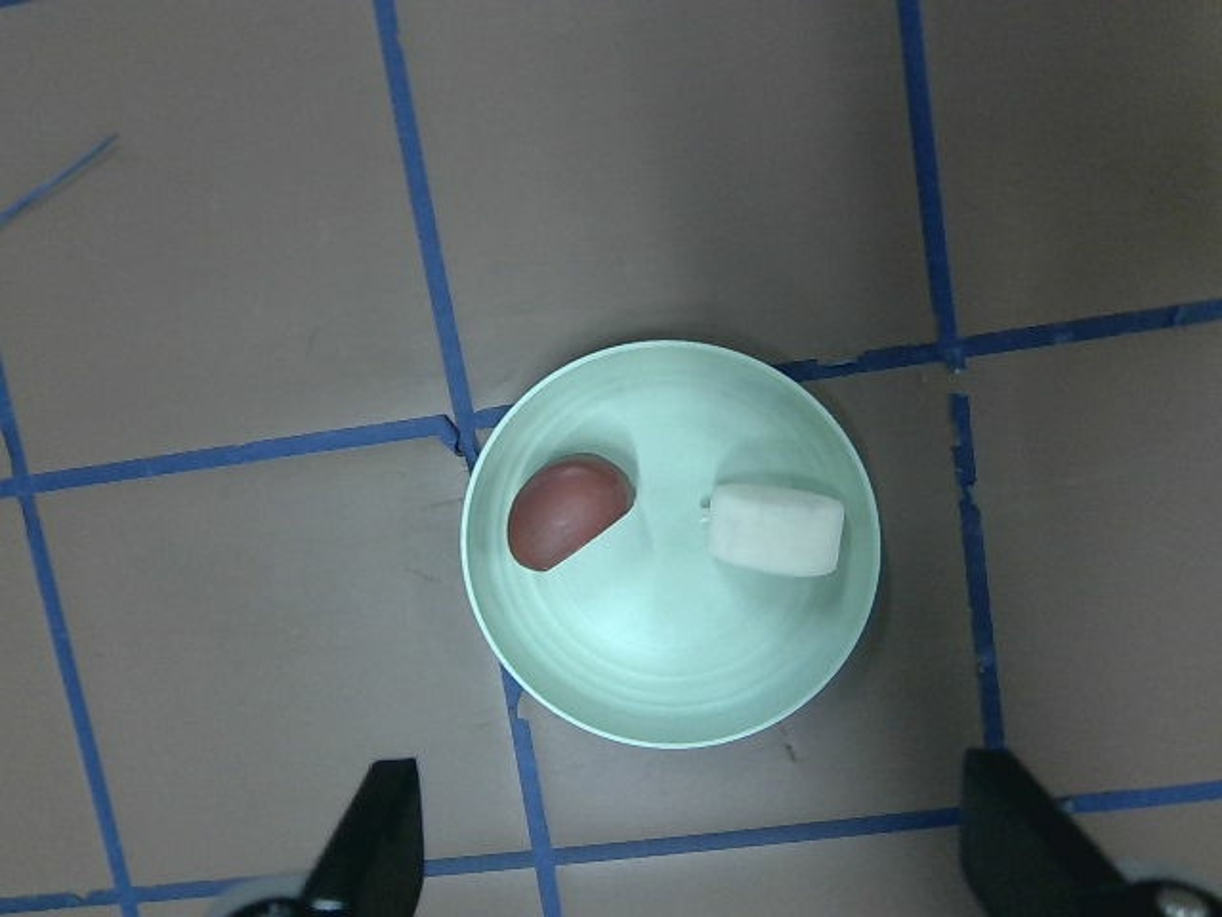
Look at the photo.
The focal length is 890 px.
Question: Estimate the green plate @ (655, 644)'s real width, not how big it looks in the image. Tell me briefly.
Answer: 20 cm wide.

